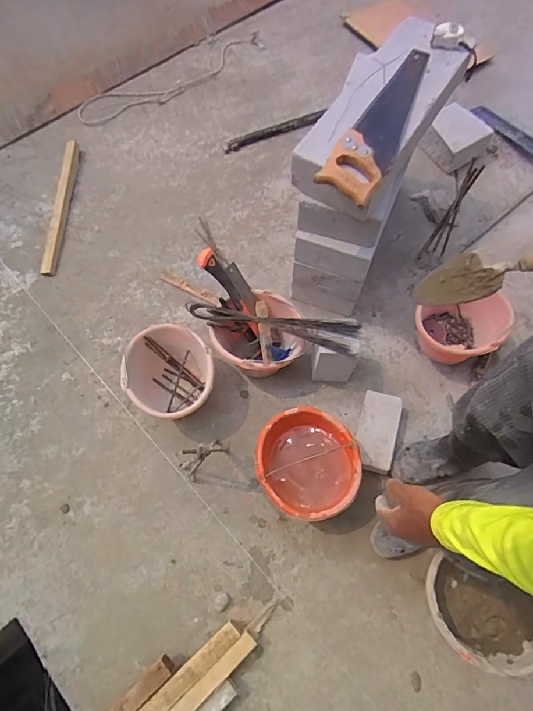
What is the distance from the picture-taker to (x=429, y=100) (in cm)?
99.7

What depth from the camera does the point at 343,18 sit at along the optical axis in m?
1.940

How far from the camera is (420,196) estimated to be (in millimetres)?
1509

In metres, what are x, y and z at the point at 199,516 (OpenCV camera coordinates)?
(-0.174, 0.420, 1.114)

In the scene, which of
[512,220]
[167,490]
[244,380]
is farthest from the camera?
[512,220]

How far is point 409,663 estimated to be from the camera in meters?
1.017

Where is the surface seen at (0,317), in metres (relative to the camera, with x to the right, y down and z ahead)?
(-0.847, -0.122, 1.360)

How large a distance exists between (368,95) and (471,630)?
1.283m

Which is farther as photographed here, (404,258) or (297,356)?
(404,258)

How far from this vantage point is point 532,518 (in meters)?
0.408

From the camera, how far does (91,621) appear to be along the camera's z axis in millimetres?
1014

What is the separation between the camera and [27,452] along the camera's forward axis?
3.867 feet

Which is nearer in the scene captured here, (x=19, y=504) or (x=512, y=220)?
(x=19, y=504)

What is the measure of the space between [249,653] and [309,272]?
3.088ft

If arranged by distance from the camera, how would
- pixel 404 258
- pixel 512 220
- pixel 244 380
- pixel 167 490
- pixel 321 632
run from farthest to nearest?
pixel 512 220, pixel 404 258, pixel 244 380, pixel 167 490, pixel 321 632

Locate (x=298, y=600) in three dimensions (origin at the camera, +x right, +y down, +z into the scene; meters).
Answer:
(0.077, 0.596, 1.037)

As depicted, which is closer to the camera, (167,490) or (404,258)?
(167,490)

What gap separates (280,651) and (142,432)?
0.640m

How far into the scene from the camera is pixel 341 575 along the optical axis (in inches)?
41.64

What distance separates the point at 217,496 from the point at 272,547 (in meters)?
0.191

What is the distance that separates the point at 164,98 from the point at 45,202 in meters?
0.661

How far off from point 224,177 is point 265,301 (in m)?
0.656

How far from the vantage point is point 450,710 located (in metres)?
0.961
